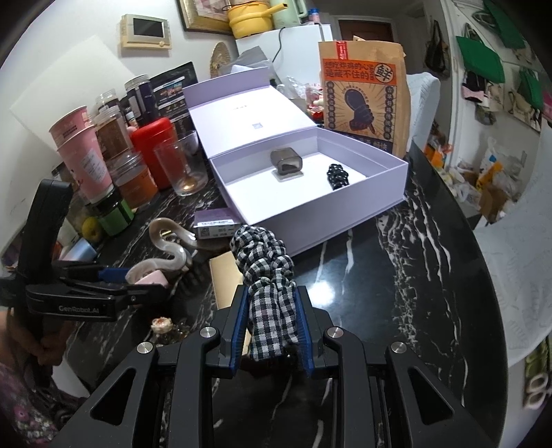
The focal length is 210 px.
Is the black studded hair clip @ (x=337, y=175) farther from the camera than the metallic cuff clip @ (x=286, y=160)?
no
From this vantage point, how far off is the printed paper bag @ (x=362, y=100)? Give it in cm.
29.0
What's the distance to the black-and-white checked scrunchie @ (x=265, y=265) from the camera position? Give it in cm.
12.5
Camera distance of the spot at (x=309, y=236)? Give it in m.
0.218
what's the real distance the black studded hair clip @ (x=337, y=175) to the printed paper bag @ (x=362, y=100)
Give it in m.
0.165
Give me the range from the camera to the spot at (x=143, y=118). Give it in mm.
340
